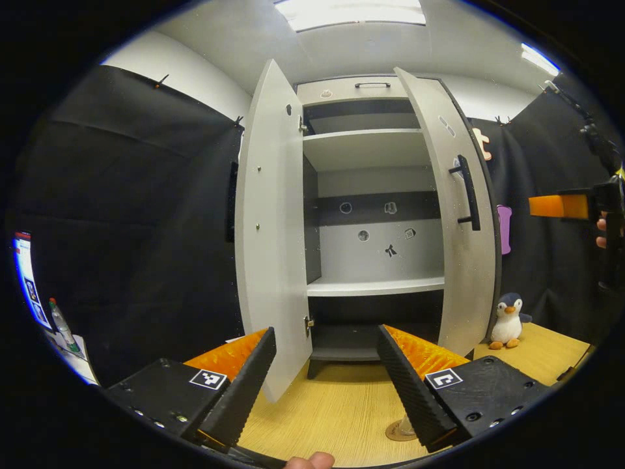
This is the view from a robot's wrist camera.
(1) Which of the spot at pixel <243, 169> and the spot at pixel <344, 276> is the camera farther from?
Solution: the spot at pixel <344, 276>
(2) Which of the spot at pixel <447, 308> and the spot at pixel <165, 336> is the camera farther from?
Solution: the spot at pixel <165, 336>
(3) Which of the spot at pixel <302, 101> and the spot at pixel <209, 337> is the camera farther from?
Solution: the spot at pixel <209, 337>
